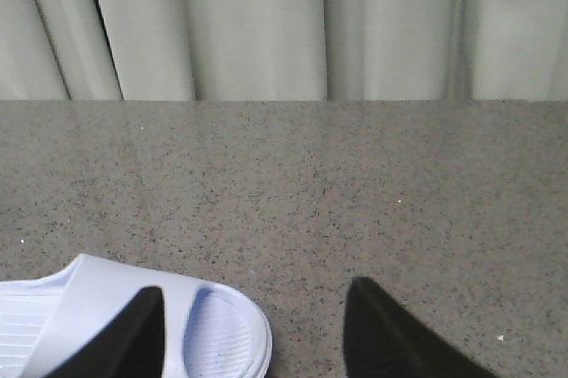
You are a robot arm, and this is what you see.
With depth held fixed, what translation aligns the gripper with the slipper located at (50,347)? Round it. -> Left: 11 cm and down: 10 cm.
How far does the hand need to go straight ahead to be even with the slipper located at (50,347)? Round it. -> 12 cm.
